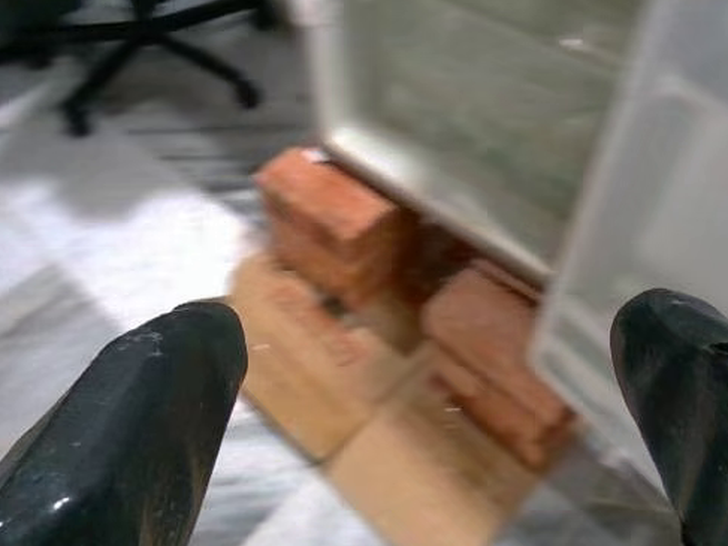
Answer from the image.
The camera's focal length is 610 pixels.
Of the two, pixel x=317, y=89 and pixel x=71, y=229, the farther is pixel x=71, y=229.
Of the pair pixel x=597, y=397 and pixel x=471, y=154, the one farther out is pixel x=471, y=154.
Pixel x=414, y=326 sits 93.6 cm from the camera.
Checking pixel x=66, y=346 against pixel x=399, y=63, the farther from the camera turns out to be pixel x=66, y=346.
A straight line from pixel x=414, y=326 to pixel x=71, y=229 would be 65.1 cm long.
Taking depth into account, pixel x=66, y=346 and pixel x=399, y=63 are 65.3 cm apart.
